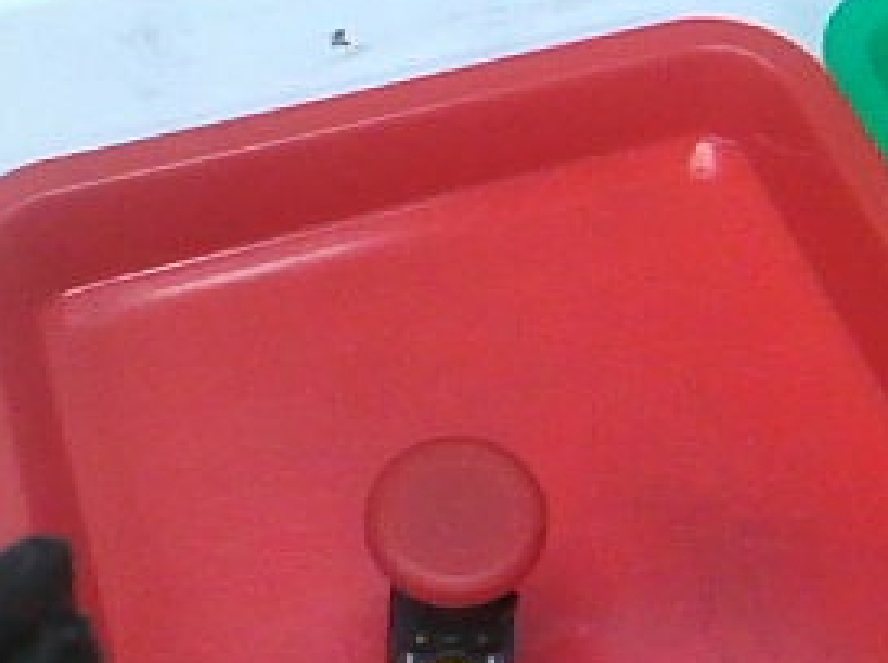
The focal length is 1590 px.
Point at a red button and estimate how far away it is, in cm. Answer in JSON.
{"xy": [457, 515], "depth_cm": 33.0}
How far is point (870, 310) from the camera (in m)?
0.446
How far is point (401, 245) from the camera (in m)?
0.465
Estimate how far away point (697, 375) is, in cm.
44.4
